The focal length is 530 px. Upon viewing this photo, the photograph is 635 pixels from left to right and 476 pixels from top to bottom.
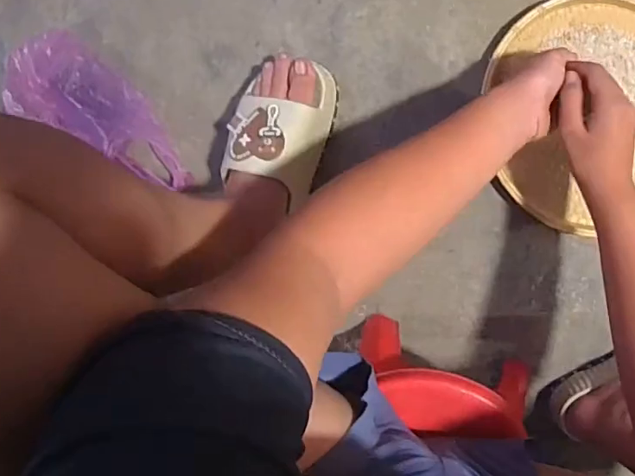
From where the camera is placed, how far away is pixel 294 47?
57.0 cm

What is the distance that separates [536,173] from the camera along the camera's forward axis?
532 mm

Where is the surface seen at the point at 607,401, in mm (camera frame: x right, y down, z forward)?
(289, 186, 486)

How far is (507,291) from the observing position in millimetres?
567

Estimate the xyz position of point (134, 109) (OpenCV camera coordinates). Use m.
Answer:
(-0.230, -0.141, 0.610)

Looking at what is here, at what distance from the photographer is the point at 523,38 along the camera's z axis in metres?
0.50

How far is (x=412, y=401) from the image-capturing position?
0.48 m

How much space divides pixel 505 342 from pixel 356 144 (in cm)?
28.0

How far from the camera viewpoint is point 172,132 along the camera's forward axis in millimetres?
625

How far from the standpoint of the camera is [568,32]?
493 mm

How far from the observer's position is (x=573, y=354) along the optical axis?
55.9cm

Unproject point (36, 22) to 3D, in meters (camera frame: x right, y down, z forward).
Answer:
(-0.427, -0.269, 0.646)

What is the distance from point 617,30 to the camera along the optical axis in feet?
1.58
